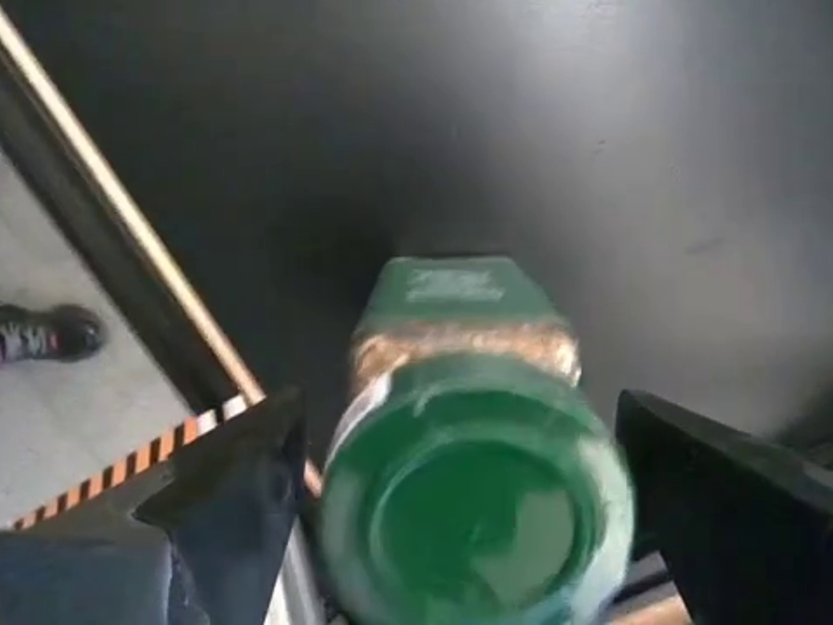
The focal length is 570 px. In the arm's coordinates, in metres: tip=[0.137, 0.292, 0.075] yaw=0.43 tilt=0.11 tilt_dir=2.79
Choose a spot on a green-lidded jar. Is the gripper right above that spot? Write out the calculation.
Green-lidded jar: at (474, 504)
Going straight down, the gripper lands at: (466, 411)
Error right in the image ≈ 0.000 m
Error up in the image ≈ 0.001 m
Image right, in the arm's axes = (cos(yaw), sin(yaw)) = (cos(0.43), sin(0.43)) = (0.909, 0.417)
Image up, in the arm's axes = (-sin(yaw), cos(yaw)) = (-0.417, 0.909)
Move = error right × image right + error up × image up = 0.000 × (0.909, 0.417) + 0.001 × (-0.417, 0.909) = (0.000, 0.001) m
Goal = tip + move = (0.137, 0.292) + (0.000, 0.001) = (0.137, 0.293) m
Length of the move = √(0.000² + 0.001²) = 0.001 m
Lined up (within 0.02 m)? 0.001 < 0.02, so yes
